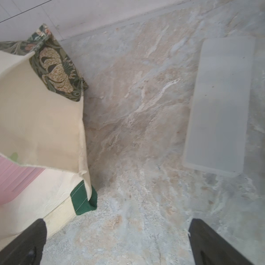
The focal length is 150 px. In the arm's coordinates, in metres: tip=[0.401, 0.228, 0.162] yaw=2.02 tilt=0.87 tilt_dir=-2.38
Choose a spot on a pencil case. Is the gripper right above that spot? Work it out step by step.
Pencil case: at (4, 181)
Spot straight below the gripper: (152, 209)
Gap right in the image: about -0.261 m
Gap up in the image: about 0.038 m
Image right, in the arm's axes = (cos(yaw), sin(yaw)) = (cos(2.02), sin(2.02)) = (-0.434, 0.901)
Image up, in the arm's axes = (-sin(yaw), cos(yaw)) = (-0.901, -0.434)
Move = gap right * image right + gap up * image up = -0.261 * (-0.434, 0.901) + 0.038 * (-0.901, -0.434) = (0.079, -0.252) m
Goal = tip + move = (0.401, 0.228) + (0.079, -0.252) = (0.480, -0.024) m
Distance to move = sqrt(0.079^2 + (-0.252)^2) = 0.264 m
Lined up (within 0.02 m)? 0.264 >= 0.02, so no
